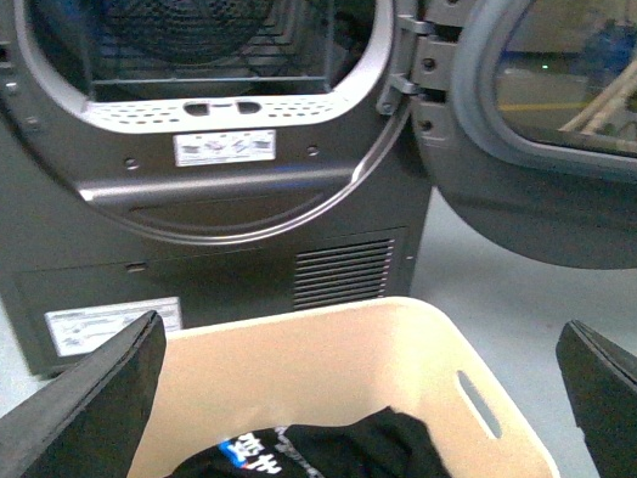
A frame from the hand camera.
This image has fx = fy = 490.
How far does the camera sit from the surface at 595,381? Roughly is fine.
about 0.09 m
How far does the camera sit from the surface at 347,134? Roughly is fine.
about 0.61 m
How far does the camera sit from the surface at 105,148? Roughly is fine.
about 0.53 m
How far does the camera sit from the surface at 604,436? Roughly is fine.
about 0.09 m
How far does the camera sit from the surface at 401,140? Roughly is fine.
about 0.62 m
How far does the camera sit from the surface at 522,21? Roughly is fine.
about 0.48 m
